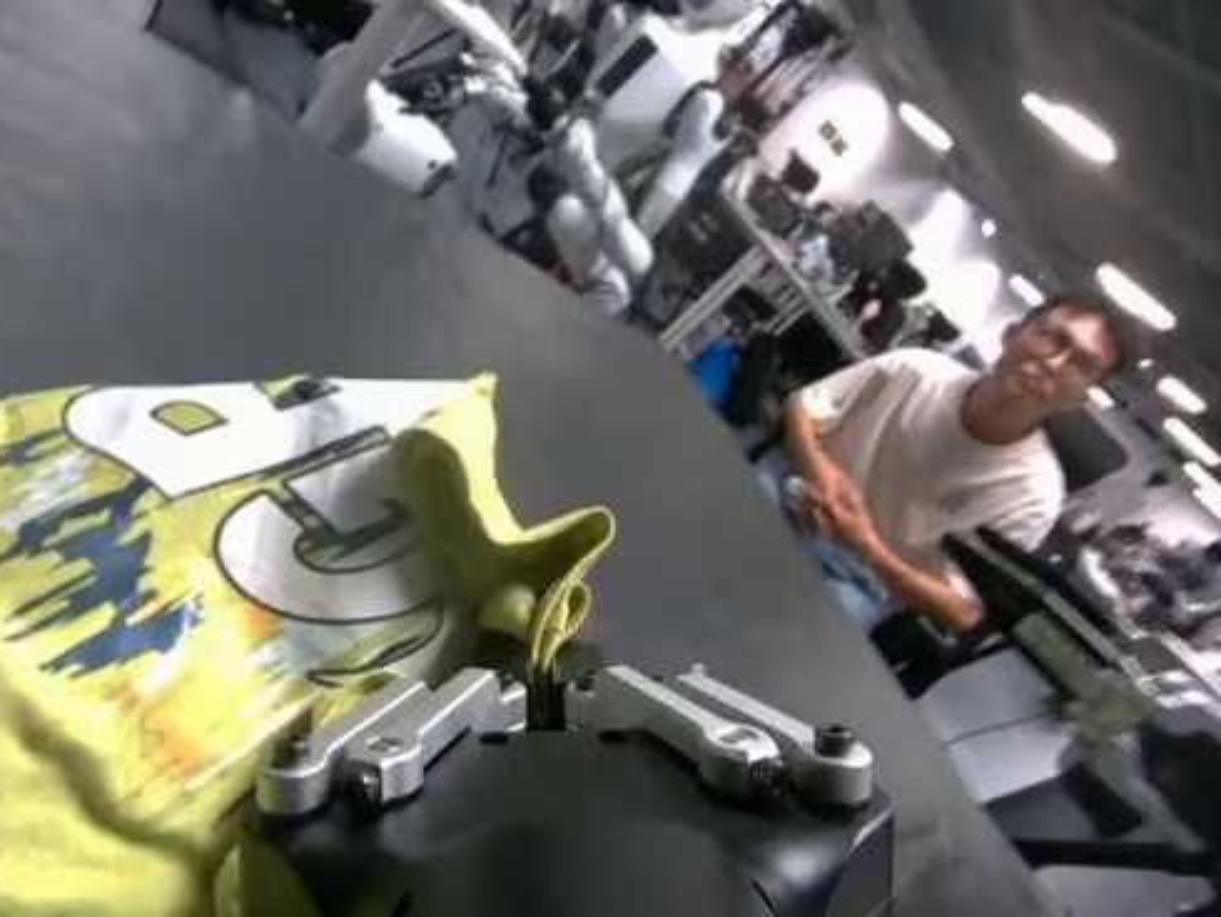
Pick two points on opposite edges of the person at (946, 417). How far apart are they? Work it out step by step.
Physical size ≈ 44.2 cm
Edges: (869, 360), (1063, 504)
Size in the image = sqrt((1063 - 869)^2 + (504 - 360)^2) = 242 px
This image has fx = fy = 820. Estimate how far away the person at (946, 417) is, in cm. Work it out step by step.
Distance = focal length * physical size / size in the image = 820 * 44.2 / 242 = 149.8 cm
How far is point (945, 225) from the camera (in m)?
5.80
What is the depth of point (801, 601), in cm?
62.0
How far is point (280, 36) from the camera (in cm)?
326.0
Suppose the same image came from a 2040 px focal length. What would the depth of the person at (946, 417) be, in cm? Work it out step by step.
Distance = focal length * physical size / size in the image = 2040 * 44.2 / 242 = 372.6 cm
